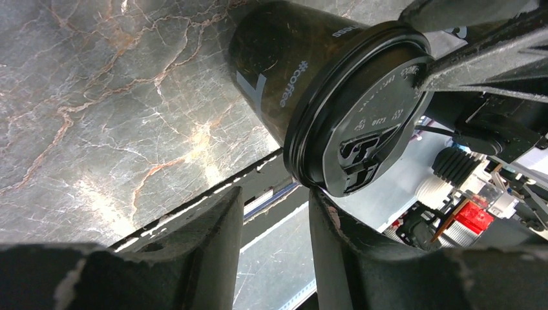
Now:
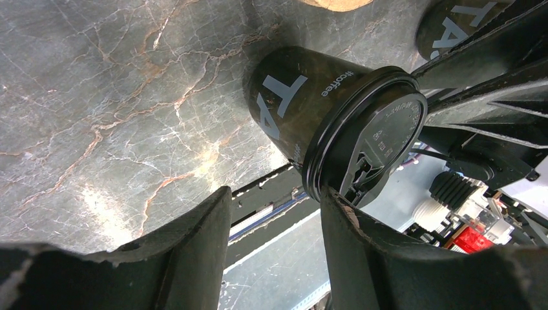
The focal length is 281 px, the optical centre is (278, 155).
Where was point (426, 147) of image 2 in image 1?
[430, 122]
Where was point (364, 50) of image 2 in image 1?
[363, 15]
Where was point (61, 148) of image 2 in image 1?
[23, 136]
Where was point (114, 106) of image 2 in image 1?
[82, 84]
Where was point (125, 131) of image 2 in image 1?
[100, 113]
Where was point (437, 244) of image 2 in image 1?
[437, 221]
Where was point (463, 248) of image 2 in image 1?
[464, 224]
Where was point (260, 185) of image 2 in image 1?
[258, 168]
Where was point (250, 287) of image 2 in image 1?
[254, 275]
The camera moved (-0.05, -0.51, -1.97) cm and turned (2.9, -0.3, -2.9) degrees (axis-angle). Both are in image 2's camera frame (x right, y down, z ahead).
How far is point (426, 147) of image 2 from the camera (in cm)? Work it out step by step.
Same point in image 1: (430, 122)
Lens distortion: small
With the camera's turn undone = (430, 122) rotated by (-2.9, 0.3, 2.9) degrees = (432, 144)
Shift in x = 432 − 426 = 6 px, too small to triangulate
Depth by eye ≈ 48.2 cm
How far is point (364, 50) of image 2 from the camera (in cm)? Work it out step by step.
Same point in image 1: (363, 15)
Lens distortion: small
With the camera's turn undone = (363, 15) rotated by (-2.9, 0.3, 2.9) degrees = (369, 36)
Shift in y = 36 − 50 = -14 px
Pixels from centre = 36 − 155 = -119 px
Depth = (focal length × move down − pixels from centre × move ahead) / shift = (281 × (-0.51) − (-119) × (-1.97)) / (-14) = (-143.31 − 234.43) / (-14) = -377.74 / (-14) = 27.0 cm
